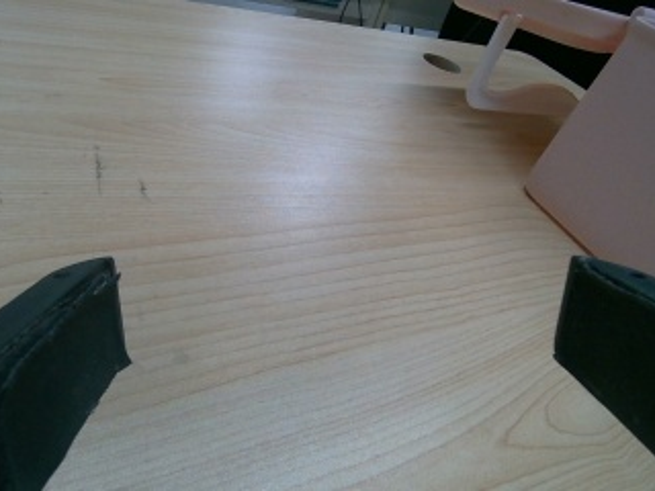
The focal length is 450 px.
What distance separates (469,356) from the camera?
21.5 centimetres

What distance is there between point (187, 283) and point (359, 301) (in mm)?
82

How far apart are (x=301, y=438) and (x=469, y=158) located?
29.0 centimetres

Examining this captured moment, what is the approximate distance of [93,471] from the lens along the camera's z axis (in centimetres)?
13.0

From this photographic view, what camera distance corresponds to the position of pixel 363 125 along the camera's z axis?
36.5 cm

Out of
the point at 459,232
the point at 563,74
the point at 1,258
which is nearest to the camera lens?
the point at 1,258

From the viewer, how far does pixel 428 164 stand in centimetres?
34.8

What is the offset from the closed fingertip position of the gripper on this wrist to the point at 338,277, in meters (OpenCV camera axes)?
(0.005, 0.008, 0.112)

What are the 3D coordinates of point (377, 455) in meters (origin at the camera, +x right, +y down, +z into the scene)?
(0.018, 0.077, 0.164)

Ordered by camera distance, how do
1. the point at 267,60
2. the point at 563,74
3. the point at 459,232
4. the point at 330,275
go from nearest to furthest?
1. the point at 330,275
2. the point at 459,232
3. the point at 267,60
4. the point at 563,74

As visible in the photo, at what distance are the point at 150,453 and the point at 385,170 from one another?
0.239 metres

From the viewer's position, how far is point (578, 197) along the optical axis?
0.318 m

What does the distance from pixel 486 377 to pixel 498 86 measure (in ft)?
1.474

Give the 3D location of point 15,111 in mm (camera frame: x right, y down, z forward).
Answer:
(-183, -79, 244)

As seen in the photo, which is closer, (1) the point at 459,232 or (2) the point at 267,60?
(1) the point at 459,232

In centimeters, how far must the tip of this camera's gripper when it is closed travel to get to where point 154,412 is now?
8.6

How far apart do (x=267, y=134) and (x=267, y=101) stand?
0.173ft

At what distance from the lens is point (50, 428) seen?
0.063 m

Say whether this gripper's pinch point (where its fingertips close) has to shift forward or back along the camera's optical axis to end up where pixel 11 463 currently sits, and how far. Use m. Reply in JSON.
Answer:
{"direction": "back", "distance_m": 0.060}

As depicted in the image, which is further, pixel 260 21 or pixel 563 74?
pixel 563 74

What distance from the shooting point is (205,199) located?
23.9cm

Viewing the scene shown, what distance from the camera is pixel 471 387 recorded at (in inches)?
7.93

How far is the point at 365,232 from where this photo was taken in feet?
0.855

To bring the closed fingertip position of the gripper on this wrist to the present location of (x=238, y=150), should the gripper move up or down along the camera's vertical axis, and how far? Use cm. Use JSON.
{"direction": "up", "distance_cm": 6.9}

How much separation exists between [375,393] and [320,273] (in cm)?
6.7

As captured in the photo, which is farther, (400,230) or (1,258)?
(400,230)

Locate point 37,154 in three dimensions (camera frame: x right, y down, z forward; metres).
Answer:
(-0.155, -0.049, 0.224)
